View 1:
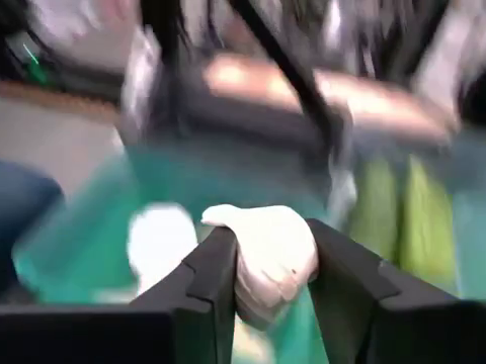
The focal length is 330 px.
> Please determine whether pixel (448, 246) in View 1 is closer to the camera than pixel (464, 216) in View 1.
Yes.
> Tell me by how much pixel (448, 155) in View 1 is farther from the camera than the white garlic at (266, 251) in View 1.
Roughly 9.7 inches.
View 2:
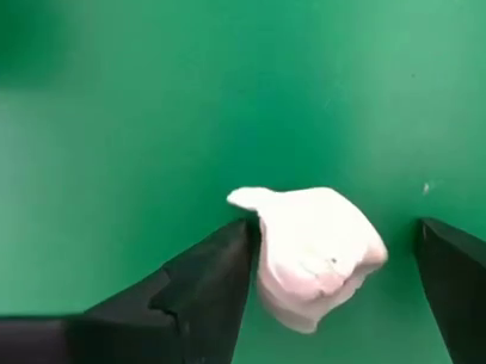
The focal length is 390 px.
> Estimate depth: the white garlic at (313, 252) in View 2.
Roughly 3.6 inches.
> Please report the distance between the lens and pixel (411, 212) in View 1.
Roughly 11.1 inches.
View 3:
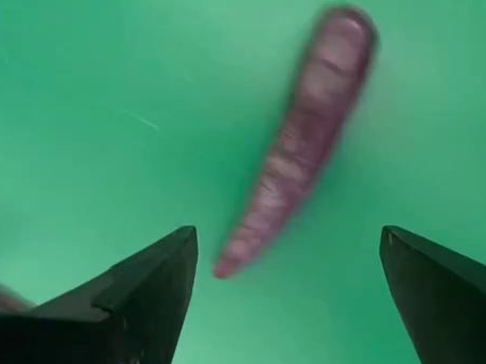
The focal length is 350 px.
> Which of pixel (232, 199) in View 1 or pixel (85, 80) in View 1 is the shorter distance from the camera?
Pixel (232, 199) in View 1.
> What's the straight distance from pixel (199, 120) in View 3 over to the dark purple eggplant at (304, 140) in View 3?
Roughly 2.8 inches.
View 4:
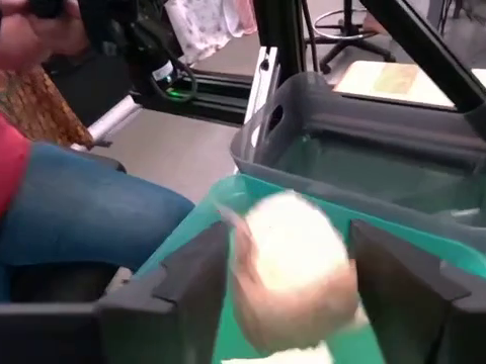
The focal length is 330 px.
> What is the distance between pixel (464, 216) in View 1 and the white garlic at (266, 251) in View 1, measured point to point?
Roughly 12.0 inches.
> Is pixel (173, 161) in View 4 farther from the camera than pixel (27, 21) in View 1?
Yes.
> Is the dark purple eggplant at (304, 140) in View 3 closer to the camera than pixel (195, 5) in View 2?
No.
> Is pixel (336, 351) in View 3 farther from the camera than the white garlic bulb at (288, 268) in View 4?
Yes.
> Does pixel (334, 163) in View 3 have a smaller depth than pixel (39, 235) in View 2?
No.
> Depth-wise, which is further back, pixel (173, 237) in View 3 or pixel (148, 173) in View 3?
Pixel (148, 173) in View 3.
